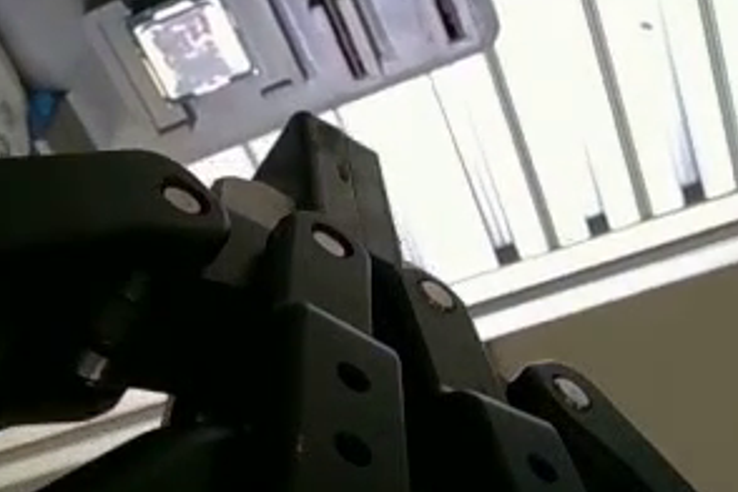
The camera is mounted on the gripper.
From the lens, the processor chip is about 35 centimeters away.
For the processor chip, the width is 3 centimeters.
